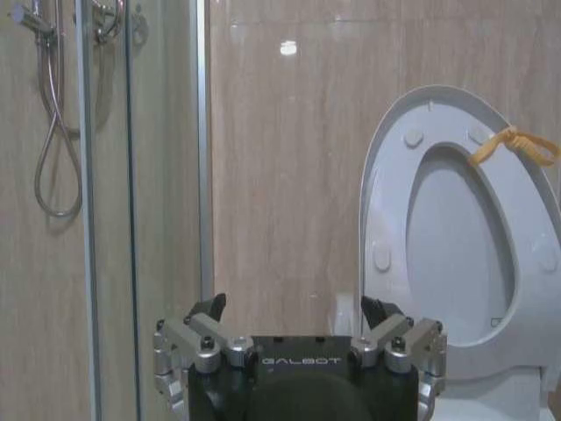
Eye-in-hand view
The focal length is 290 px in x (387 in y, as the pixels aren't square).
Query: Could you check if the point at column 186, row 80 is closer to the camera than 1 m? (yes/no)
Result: Yes.
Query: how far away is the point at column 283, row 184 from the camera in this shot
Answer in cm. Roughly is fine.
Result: 87
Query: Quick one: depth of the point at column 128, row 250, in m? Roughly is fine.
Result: 0.49
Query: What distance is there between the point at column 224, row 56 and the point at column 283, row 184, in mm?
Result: 348
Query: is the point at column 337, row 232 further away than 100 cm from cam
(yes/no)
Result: No.
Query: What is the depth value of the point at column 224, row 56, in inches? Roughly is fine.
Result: 34
